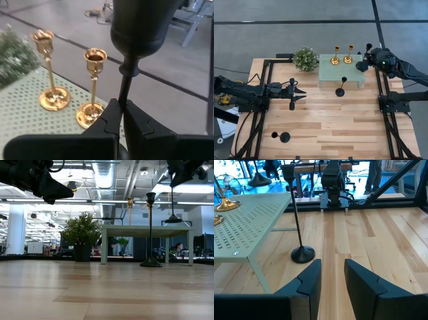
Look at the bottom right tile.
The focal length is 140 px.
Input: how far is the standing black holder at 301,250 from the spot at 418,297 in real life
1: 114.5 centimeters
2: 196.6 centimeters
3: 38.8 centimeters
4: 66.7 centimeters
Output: 3
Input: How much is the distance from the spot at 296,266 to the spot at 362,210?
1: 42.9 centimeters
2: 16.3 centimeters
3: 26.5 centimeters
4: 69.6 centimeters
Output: 1
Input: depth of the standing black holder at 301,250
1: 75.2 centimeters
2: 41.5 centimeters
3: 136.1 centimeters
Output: 2
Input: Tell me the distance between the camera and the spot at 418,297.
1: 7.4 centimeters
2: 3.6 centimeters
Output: 2
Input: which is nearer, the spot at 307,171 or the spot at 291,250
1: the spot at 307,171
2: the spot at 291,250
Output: 2
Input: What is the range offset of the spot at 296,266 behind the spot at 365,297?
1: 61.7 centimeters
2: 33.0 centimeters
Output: 2
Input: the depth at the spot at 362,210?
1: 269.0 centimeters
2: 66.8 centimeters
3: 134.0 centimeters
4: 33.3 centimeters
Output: 2
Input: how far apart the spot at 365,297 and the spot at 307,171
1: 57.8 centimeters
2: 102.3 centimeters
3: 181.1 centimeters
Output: 3
